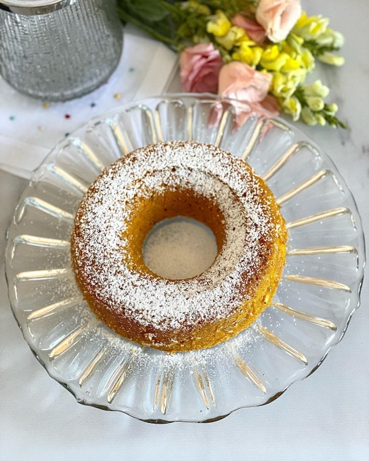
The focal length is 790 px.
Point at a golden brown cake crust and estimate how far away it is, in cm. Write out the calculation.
Pixel: (171, 197)
Edge pixels: (73, 256), (285, 234)
Apparent size = sqrt((285 - 73)^2 + (256 - 234)^2) = 213 px
Physical size ≈ 20.0 cm
Depth = focal length * physical size / apparent size = 790 * 20.0 / 213 = 74.2 cm
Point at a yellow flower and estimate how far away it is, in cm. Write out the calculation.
Pixel: (234, 38)
Edge pixels: (216, 41), (248, 36)
Apparent size = sqrt((248 - 216)^2 + (41 - 36)^2) = 32 px
Physical size ≈ 3.5 cm
Depth = focal length * physical size / apparent size = 790 * 3.5 / 32 = 86.4 cm
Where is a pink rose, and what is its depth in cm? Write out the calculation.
Pixel: (246, 89)
Edge pixels: (223, 66), (278, 113)
Apparent size = sqrt((278 - 223)^2 + (113 - 66)^2) = 72 px
Physical size ≈ 7.7 cm
Depth = focal length * physical size / apparent size = 790 * 7.7 / 72 = 84.5 cm
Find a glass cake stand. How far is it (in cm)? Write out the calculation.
Pixel: (223, 364)
Edge pixels: (10, 301), (362, 235)
Apparent size = sqrt((362 - 10)^2 + (301 - 235)^2) = 358 px
Physical size ≈ 34.8 cm
Depth = focal length * physical size / apparent size = 790 * 34.8 / 358 = 76.8 cm
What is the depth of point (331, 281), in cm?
75.9
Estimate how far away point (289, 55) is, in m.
0.85
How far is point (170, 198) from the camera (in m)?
0.78
